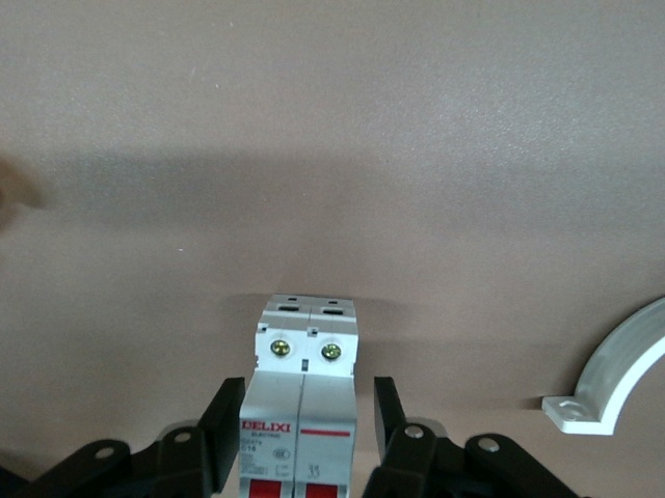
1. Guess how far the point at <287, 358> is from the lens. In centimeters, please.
13.9
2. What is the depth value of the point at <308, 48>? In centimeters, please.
15.5
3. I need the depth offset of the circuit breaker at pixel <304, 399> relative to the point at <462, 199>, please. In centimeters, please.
-4.2
